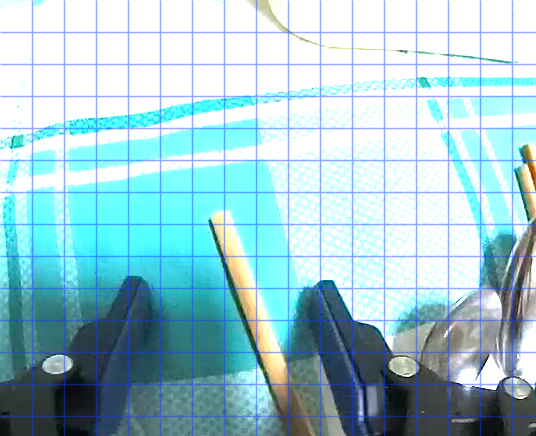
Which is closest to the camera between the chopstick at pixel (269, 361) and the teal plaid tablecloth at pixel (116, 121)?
The chopstick.

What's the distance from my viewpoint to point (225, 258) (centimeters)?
12.5 centimeters.

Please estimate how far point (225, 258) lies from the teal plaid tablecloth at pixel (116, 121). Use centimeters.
6.6 centimeters.

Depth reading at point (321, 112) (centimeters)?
14.9 centimeters.

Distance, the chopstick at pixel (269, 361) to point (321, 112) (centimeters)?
9.2 centimeters.

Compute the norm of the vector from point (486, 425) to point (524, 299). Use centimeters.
6.3 centimeters.

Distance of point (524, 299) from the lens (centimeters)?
11.5 centimeters.

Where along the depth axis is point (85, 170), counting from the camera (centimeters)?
13.0 centimeters.

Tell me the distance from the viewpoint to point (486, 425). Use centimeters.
6.9 centimeters.

